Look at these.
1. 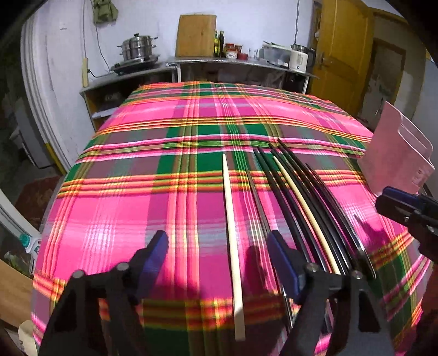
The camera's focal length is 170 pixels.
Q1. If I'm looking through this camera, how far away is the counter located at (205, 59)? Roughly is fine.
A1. ~92 centimeters

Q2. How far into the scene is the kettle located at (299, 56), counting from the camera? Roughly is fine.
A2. ~85 centimeters

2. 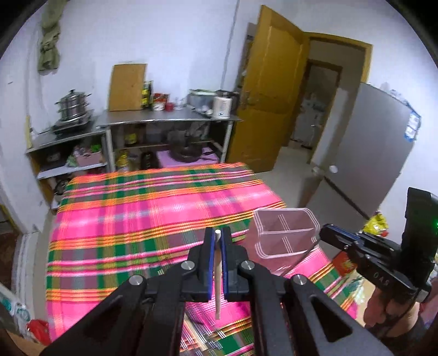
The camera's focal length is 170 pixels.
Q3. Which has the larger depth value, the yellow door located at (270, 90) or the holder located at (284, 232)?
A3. The yellow door

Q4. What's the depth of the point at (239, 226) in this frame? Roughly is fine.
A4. ~46 centimeters

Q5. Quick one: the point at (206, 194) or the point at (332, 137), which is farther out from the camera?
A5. The point at (332, 137)

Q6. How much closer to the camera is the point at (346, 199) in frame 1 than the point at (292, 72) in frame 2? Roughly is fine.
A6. 120 centimeters

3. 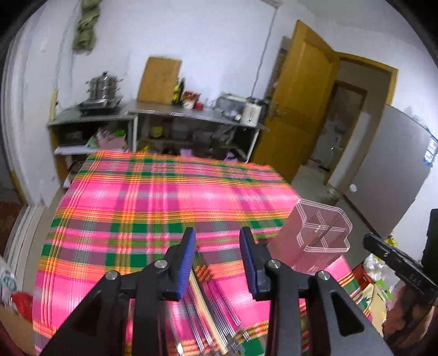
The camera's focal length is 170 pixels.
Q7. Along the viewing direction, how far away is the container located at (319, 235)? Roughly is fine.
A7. ~28 centimeters

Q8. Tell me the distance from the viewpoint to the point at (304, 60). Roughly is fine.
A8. ~110 centimeters

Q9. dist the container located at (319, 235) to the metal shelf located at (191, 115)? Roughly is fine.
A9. ~113 centimeters

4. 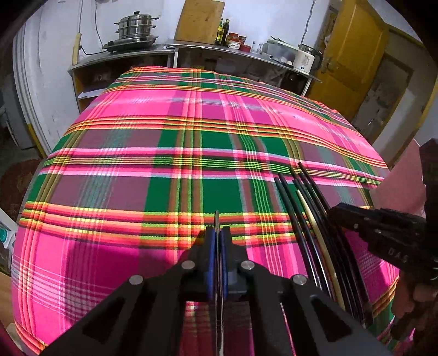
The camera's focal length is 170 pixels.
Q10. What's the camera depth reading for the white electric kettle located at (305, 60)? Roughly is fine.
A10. ~82 centimeters

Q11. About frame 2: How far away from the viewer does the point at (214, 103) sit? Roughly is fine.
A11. ~127 centimeters

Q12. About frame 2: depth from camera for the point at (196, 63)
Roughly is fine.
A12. ~128 centimeters

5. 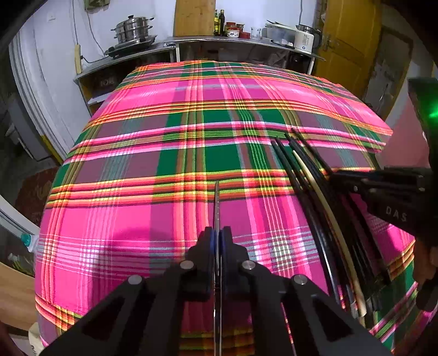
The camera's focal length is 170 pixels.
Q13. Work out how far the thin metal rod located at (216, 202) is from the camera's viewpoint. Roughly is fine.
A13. ~14 centimeters

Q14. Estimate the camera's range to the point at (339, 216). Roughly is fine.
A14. ~13 centimeters

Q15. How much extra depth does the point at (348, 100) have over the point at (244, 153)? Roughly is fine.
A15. ~16 centimeters

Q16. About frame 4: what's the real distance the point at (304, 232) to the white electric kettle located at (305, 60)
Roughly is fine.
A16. ~130 centimeters

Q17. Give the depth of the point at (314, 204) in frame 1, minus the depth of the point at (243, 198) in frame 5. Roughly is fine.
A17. 2 centimeters

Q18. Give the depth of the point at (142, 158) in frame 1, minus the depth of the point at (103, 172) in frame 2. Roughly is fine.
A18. -88 centimeters

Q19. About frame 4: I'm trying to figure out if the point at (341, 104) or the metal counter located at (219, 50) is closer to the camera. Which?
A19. The metal counter located at (219, 50)

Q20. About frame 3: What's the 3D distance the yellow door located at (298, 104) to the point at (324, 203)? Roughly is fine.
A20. ~146 centimeters

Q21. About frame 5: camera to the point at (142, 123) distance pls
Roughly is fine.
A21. ~20 centimeters

